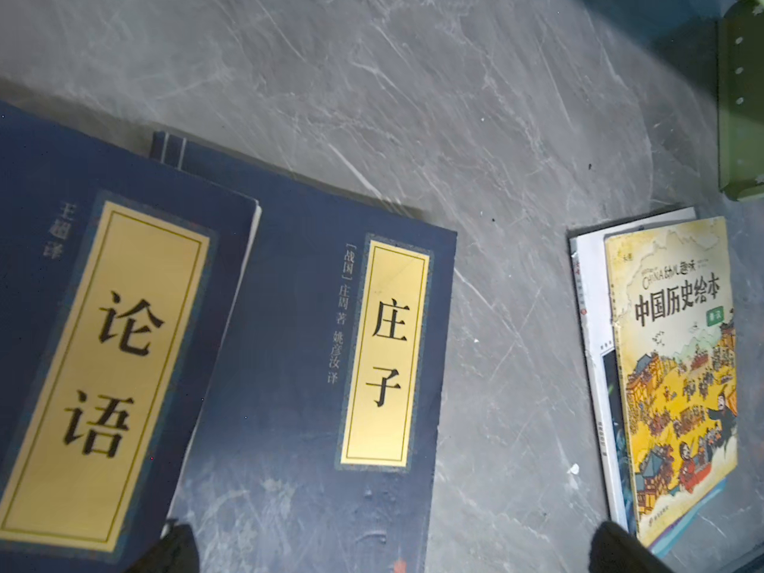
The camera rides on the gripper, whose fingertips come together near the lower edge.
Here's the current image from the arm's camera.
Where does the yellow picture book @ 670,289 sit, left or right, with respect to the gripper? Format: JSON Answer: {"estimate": "right"}
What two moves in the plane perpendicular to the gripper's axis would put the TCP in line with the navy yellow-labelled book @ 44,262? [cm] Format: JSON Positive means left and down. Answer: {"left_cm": 10.2, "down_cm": -5.0}
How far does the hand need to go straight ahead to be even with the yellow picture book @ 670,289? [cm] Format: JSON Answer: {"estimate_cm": 25.8}
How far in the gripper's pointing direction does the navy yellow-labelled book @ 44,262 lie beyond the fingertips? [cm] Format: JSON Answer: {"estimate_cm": 4.7}
